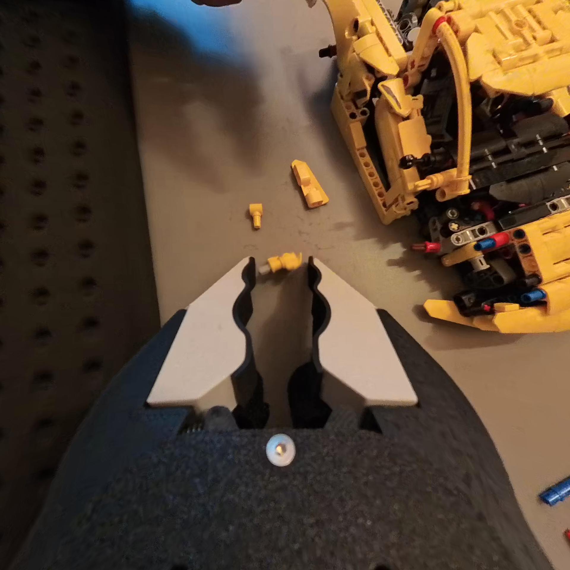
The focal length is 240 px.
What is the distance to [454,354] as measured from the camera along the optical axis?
0.15 m

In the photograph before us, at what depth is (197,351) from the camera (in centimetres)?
7.6

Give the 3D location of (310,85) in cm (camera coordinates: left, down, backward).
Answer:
(-2.0, -15.4, -18.5)

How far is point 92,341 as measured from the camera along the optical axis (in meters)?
0.12

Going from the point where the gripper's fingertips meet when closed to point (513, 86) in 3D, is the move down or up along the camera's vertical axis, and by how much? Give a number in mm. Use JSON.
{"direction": "up", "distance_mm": 71}

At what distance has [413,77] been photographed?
13.5 centimetres

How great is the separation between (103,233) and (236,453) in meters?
0.14

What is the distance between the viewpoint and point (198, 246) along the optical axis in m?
0.16

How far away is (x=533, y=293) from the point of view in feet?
0.39

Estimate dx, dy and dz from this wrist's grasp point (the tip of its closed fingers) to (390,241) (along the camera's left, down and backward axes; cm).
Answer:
(-7.2, -1.4, -0.9)

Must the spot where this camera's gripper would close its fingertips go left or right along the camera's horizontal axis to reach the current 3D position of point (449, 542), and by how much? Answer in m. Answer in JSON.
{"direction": "right", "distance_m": 0.027}

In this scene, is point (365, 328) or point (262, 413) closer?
point (365, 328)

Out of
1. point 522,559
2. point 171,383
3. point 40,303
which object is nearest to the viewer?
point 522,559

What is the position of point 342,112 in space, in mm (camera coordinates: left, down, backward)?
(-40, -120, -166)

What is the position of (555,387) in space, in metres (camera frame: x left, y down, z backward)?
(-0.165, 0.062, -0.146)

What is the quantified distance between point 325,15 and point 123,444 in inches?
12.01

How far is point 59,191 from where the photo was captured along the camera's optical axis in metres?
0.14

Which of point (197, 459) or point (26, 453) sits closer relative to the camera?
point (197, 459)

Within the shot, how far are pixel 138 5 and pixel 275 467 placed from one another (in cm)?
32.0

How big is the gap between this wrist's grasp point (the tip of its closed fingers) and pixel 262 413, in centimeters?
9.1

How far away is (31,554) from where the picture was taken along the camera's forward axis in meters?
0.04

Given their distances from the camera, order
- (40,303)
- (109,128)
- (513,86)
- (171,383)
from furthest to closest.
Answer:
(109,128) > (40,303) > (513,86) > (171,383)

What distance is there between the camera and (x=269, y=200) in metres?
0.16

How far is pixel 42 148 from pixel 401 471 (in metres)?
0.23

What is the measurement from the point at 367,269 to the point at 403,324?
41 mm

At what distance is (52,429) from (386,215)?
0.21m

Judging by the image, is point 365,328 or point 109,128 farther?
point 109,128
